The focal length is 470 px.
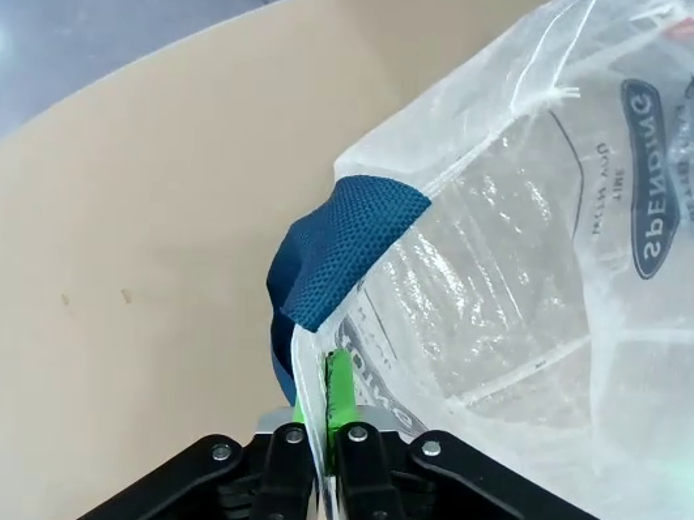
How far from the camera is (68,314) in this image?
36.3 cm

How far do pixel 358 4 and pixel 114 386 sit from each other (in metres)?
0.418

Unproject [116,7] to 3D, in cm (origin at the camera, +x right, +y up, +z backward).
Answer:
(-72.2, 81.6, -124.1)

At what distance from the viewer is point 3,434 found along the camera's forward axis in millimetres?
342

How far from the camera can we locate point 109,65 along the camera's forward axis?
4.041 feet

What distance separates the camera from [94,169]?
14.74 inches

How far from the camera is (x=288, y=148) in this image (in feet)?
1.313

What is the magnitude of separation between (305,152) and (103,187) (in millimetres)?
181

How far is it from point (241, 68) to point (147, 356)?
26.7 cm

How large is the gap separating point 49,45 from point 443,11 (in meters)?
1.375

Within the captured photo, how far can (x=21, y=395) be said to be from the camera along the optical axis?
13.75 inches

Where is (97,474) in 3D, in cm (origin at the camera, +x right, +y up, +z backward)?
(-22.4, -19.3, -35.6)

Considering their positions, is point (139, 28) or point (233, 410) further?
point (139, 28)

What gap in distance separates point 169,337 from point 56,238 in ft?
0.451

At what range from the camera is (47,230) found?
0.364 metres

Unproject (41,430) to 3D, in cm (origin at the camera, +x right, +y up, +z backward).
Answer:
(-27.8, -15.5, -35.0)

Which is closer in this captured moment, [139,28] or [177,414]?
[177,414]

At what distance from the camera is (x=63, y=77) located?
120.7 cm

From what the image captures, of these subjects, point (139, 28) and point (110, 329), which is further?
point (139, 28)

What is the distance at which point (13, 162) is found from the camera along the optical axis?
1.186 ft

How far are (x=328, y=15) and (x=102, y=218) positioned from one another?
0.920ft
